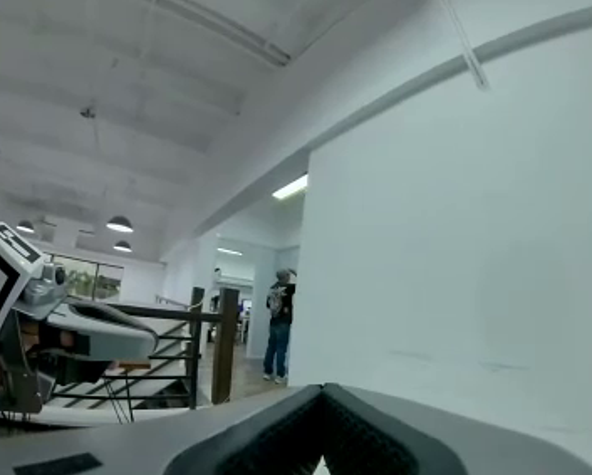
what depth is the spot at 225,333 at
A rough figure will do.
2.2 m
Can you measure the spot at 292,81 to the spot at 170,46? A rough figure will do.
1.6 m
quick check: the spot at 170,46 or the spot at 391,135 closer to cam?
The spot at 391,135
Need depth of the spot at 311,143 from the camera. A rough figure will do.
1.5 m
